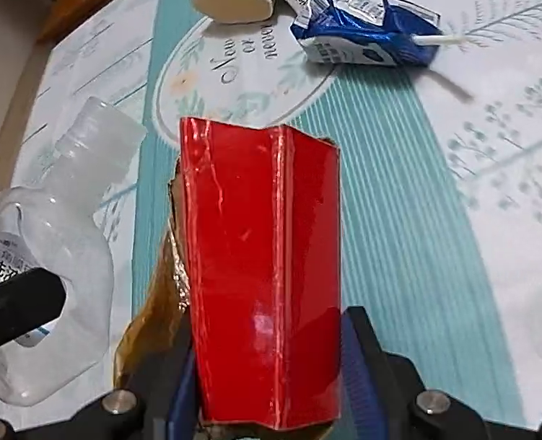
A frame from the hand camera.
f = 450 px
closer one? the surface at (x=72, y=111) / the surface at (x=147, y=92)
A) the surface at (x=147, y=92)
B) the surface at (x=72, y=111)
A
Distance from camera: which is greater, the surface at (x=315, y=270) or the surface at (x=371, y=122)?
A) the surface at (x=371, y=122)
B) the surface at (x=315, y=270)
A
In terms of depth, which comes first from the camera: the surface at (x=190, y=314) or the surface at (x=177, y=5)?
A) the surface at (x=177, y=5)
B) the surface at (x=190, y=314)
B
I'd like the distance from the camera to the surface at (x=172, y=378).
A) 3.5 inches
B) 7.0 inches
A
